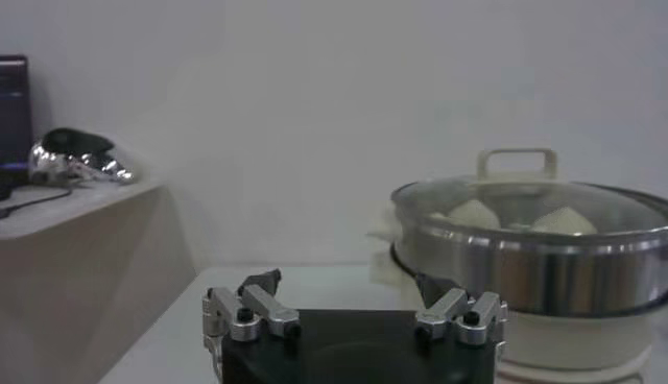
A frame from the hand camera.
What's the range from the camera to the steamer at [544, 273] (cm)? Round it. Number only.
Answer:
28
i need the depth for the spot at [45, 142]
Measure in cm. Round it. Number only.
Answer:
65
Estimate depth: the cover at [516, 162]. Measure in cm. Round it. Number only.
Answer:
71
